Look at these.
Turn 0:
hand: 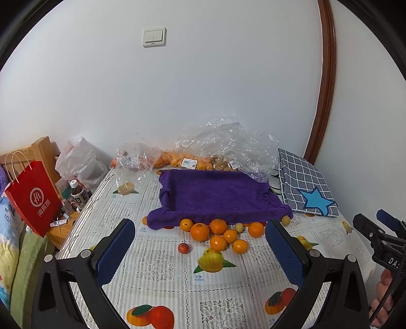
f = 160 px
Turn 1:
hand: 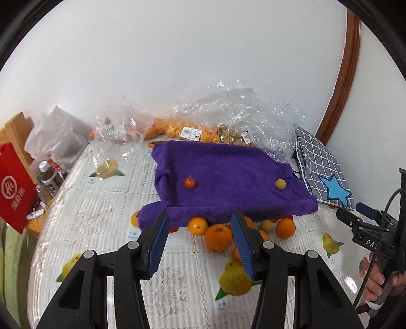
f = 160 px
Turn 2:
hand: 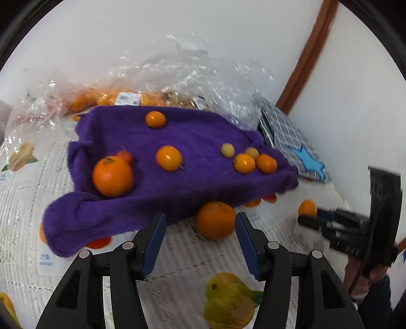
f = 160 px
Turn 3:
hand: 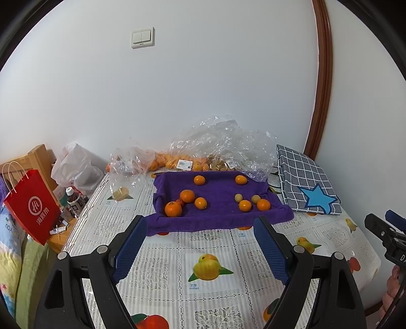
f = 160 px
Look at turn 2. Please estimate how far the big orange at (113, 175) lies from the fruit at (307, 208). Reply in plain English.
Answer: In the real scene, the big orange at (113, 175) and the fruit at (307, 208) are separated by 24.4 cm, point to point.
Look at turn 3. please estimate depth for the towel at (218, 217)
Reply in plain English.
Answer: The towel at (218, 217) is at a depth of 34.6 cm.
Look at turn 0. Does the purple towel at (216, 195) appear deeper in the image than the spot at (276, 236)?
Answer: Yes
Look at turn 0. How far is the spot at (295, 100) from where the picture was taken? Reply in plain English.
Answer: Relative to the camera, the spot at (295, 100) sits at a depth of 57.4 cm.
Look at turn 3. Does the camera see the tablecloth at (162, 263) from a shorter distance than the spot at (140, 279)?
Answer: No
